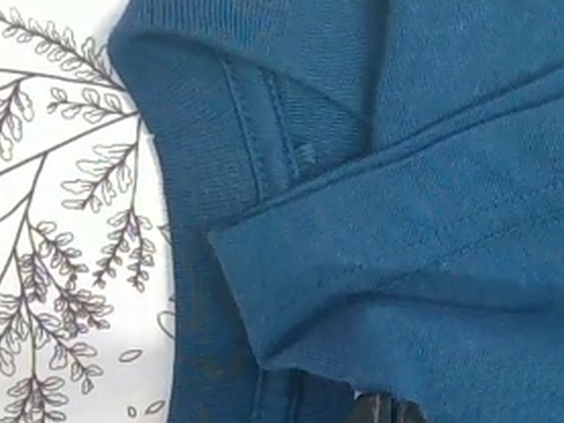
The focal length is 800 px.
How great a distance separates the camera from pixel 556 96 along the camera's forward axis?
159mm

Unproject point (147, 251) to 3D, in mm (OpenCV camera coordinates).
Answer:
(-27, 9, 169)

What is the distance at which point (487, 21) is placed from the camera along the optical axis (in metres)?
0.16

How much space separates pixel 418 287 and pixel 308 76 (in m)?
0.05

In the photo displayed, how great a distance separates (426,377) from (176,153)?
67mm

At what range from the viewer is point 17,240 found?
0.17 metres

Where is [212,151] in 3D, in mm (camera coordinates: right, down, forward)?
(-13, -11, 165)

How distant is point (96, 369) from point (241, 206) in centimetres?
4.6

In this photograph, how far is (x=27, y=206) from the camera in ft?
0.54

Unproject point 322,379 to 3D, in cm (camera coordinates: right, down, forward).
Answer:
(0.9, 3.6, 17.0)

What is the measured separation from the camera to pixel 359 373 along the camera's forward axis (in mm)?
153

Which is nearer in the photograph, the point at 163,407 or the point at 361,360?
the point at 361,360

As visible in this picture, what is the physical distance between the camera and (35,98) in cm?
16.3

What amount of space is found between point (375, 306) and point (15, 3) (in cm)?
8.7

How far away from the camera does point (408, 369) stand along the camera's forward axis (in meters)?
0.15

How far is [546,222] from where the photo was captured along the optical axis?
16.0 centimetres

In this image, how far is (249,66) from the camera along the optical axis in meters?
0.16

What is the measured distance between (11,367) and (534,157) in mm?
115
